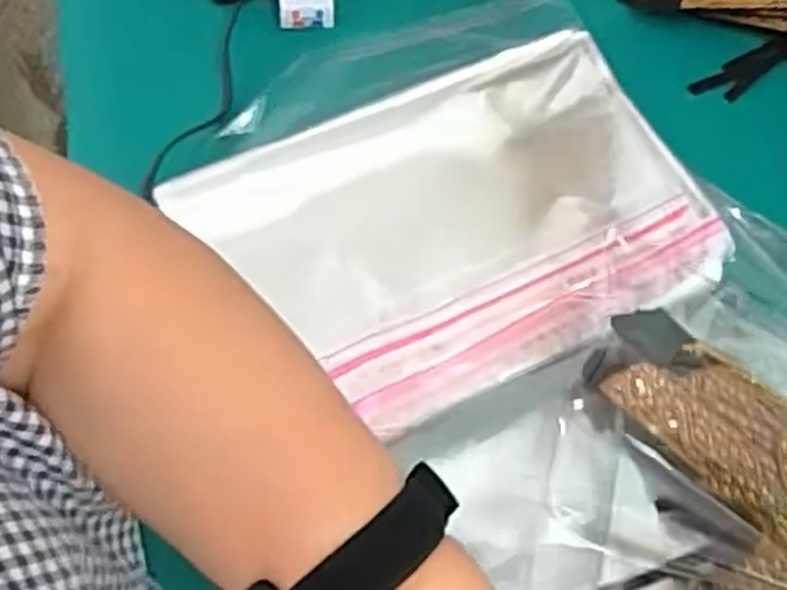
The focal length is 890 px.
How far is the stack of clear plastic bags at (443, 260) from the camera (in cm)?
57.6
